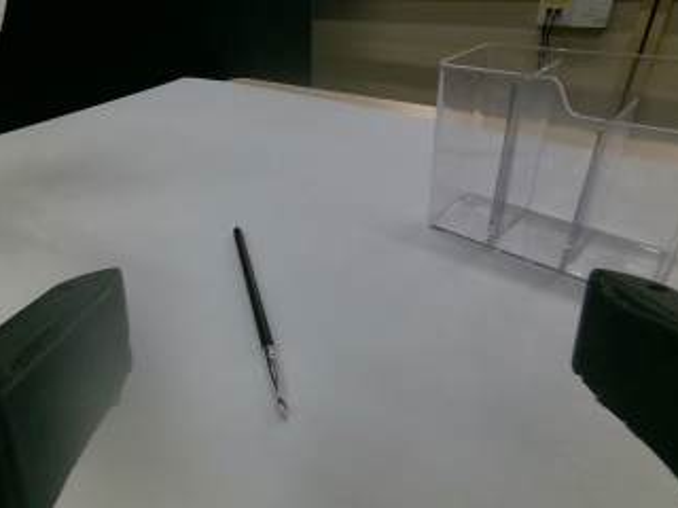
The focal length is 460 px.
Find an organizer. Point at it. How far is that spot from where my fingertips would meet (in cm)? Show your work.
Where the fingertips would meet: pixel (344, 288), depth ≈ 11.2 cm
Organizer: pixel (585, 136), depth ≈ 20.5 cm
Forward = object depth - fingertip depth = 20.5 - 11.2 = 9.3 cm
Right of the fingertips ≈ 11.6 cm
Down from the fingertips ≈ -6.1 cm
Straight-line distance = sqrt(forward^2 + right^2 + down^2) = sqrt(9.3^2 + 11.6^2 + (-6.1)^2) = 16.1 cm
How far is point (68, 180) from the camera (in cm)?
39.3
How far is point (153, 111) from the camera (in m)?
0.544
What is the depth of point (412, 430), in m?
0.176
